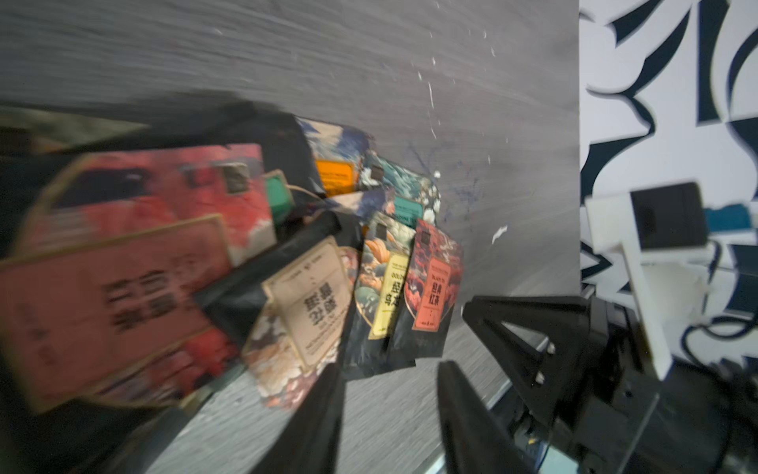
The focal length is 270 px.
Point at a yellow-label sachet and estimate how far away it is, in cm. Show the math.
Location: (388, 292)
Edges: (378, 373), (379, 212)
Span in the image = √((379 - 378)² + (373 - 212)²) = 161 px
True span ≈ 9.0 cm
Depth = focal length × true span / span in the image = 270 × 9.0 / 161 = 15.1 cm
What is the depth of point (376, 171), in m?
0.163
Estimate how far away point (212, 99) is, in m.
0.113
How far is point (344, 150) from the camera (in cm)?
14.8
